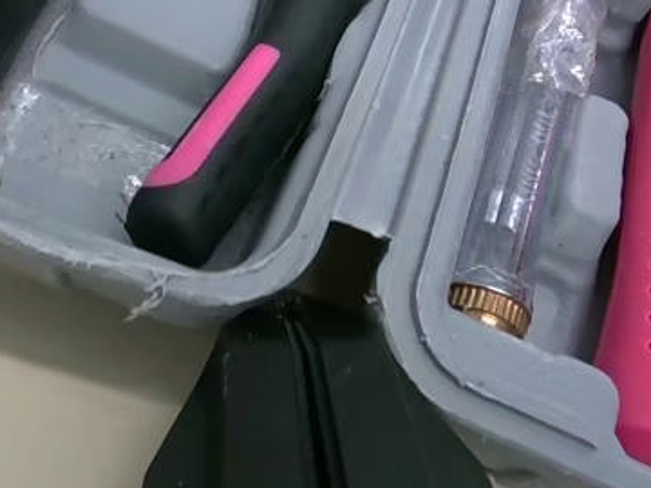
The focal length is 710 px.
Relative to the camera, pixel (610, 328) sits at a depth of 0.105 m.
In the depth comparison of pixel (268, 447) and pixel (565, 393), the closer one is pixel (268, 447).
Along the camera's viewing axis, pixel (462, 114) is 0.105 m out.
